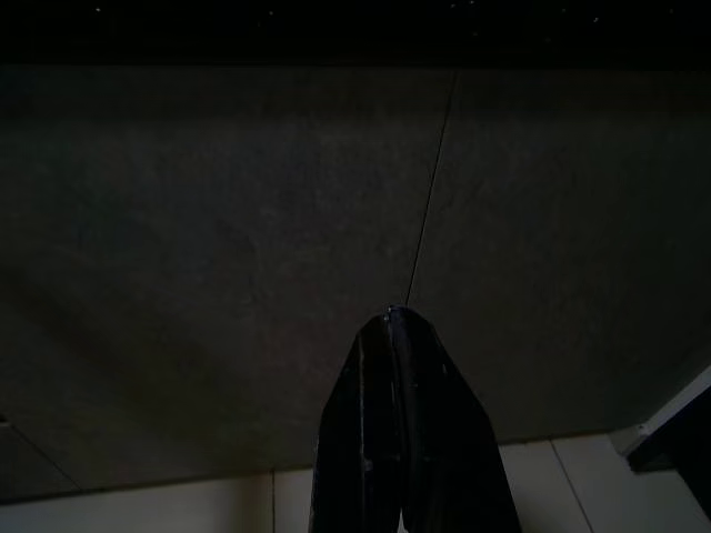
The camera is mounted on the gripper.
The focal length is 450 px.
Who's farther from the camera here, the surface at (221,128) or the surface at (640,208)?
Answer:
The surface at (640,208).
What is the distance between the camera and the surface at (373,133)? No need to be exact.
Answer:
33 centimetres.
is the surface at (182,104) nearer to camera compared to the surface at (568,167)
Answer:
Yes.
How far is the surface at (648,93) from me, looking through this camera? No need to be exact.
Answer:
35 centimetres.
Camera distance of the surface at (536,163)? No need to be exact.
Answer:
38 centimetres.
